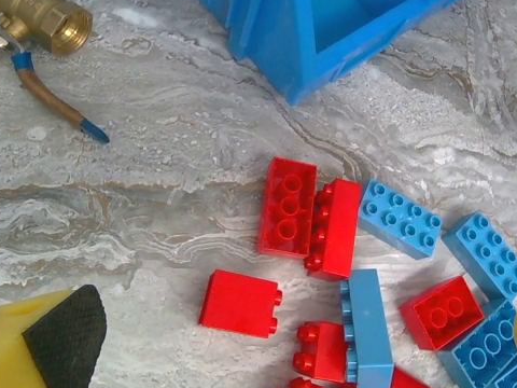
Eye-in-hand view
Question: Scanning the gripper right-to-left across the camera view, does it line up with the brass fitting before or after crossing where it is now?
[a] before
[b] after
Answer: b

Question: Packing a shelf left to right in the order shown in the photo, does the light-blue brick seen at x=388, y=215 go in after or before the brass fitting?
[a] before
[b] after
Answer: b

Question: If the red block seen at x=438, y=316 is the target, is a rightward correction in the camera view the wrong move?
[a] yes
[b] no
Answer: b

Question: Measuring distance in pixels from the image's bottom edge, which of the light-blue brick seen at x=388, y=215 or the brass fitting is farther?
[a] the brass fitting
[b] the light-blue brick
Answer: a

